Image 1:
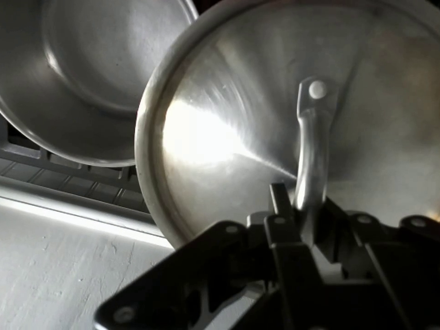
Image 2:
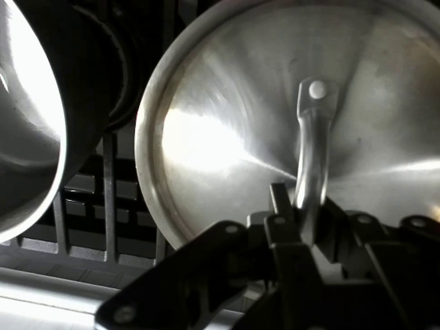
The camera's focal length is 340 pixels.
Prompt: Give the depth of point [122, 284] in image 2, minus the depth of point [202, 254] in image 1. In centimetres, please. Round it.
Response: 34

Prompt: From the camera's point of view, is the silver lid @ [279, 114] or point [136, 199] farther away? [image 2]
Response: point [136, 199]

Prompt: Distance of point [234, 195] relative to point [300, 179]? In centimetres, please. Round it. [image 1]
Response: 5

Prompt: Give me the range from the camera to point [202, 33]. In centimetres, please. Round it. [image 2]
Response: 17

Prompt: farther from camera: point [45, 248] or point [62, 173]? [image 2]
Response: point [45, 248]

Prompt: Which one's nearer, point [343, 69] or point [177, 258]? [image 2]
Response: point [177, 258]

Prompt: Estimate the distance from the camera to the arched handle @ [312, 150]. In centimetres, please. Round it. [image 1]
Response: 15

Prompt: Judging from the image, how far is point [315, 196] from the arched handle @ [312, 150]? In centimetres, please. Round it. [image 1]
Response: 2

